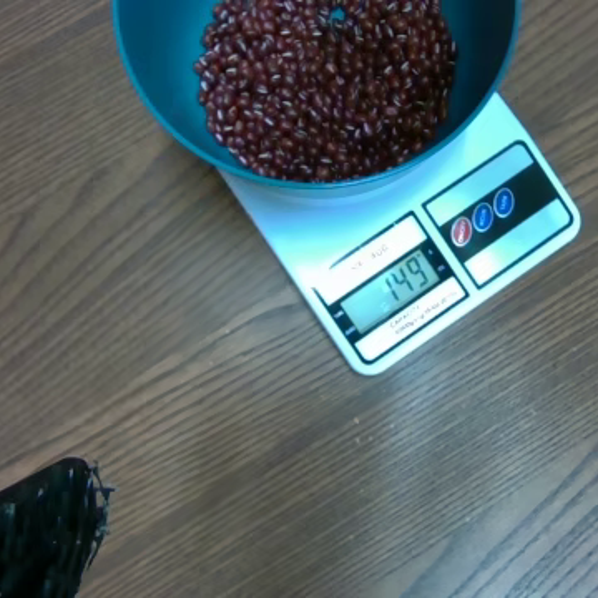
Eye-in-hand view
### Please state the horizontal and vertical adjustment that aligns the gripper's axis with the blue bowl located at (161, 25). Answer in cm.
left by 9.1 cm / up by 7.7 cm

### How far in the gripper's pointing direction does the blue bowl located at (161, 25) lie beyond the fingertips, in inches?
8.1 in

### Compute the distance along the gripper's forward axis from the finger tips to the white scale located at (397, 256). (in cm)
20.0 cm

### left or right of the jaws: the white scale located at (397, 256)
right

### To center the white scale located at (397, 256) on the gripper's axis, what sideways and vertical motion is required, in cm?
right by 2.0 cm / down by 3.4 cm

